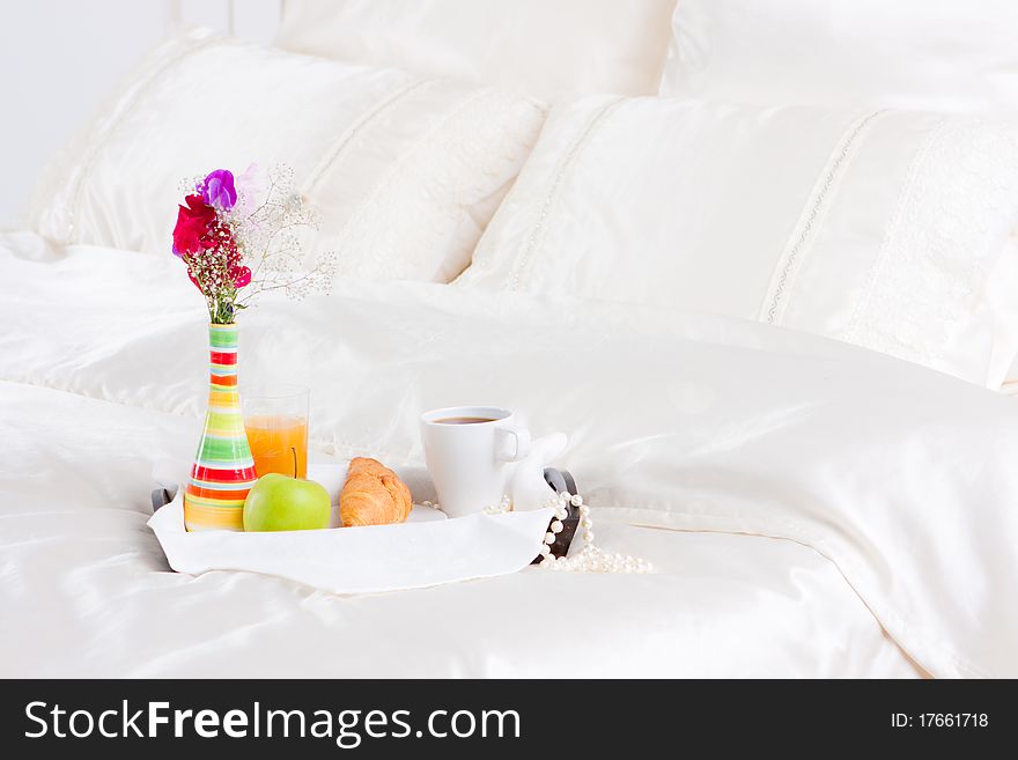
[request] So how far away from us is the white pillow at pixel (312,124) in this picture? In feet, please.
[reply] Around 9.0 ft
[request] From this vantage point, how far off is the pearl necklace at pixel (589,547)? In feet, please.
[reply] Around 5.5 ft
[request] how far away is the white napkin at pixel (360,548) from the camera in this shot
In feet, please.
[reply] Around 5.2 ft
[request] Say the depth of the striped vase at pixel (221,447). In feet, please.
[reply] Around 5.5 ft
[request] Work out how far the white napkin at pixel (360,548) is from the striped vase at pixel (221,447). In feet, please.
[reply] Around 0.5 ft
